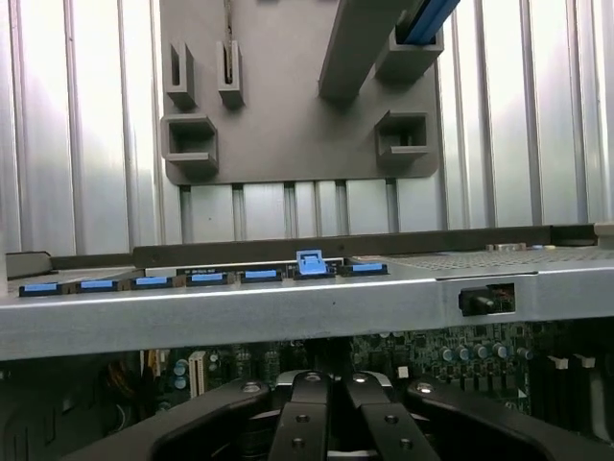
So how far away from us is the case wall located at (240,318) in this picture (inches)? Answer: 4.8 in.
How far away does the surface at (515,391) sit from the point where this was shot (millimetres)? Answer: 280 mm.
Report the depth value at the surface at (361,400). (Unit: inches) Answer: 3.8 in.
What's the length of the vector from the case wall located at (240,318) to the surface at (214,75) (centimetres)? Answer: 22.6 cm.
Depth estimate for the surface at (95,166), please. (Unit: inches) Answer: 11.2 in.
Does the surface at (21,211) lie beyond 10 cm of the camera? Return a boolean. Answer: True
